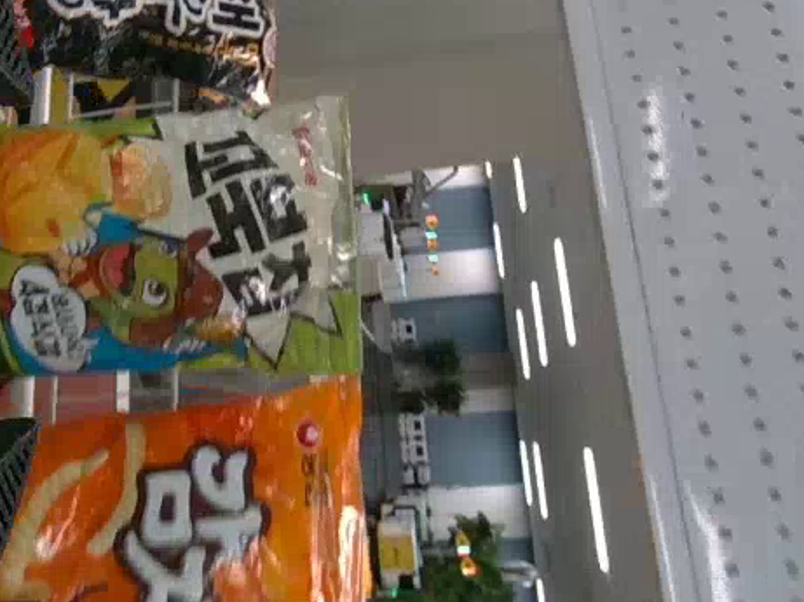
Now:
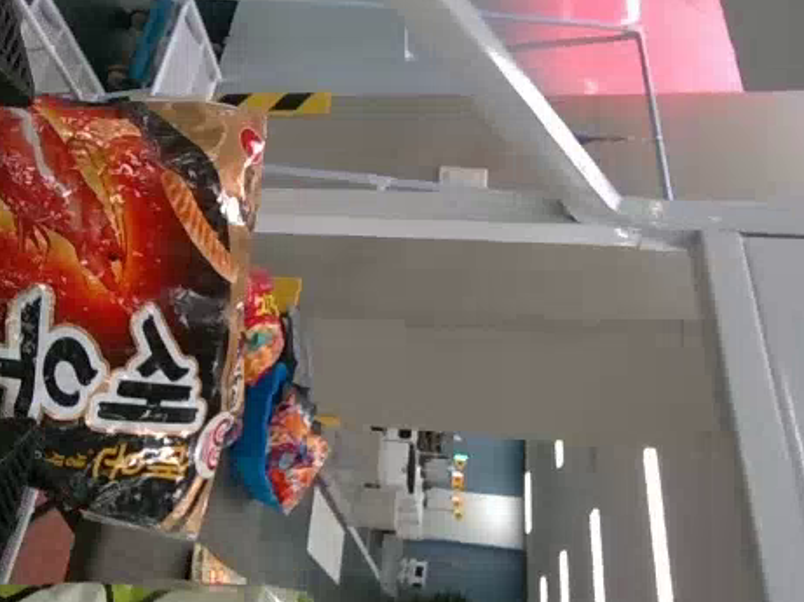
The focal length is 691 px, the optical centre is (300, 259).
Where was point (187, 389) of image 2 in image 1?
[252, 10]
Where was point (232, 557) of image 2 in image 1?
hidden
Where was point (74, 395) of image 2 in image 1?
[199, 9]
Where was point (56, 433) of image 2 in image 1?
[195, 31]
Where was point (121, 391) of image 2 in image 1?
[220, 8]
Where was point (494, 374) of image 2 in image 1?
[447, 107]
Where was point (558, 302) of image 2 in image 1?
[495, 25]
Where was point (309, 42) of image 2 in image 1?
out of view
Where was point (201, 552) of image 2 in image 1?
hidden
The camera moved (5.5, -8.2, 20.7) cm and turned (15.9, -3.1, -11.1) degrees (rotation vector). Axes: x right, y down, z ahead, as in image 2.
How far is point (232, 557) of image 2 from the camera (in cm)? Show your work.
In image 1: hidden, so can't triangulate
Depth: about 133.2 cm
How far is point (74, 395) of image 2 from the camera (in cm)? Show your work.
In image 1: (199, 9)
Lens distortion: small
Corrected for the turn = (199, 9) rotated by (-15.9, 3.1, 11.1) degrees = (271, 200)
Shift in x = 271 - 74 = 197 px
Pixels from centre = 271 - 300 = -29 px
Depth = (focal length * move right - pixels from centre * move ahead) / shift = (691 * 5.5 - (-29) * 20.7) / 197 = (3800.5 - (-600.3)) / 197 = 4400.8 / 197 = 22.3 cm
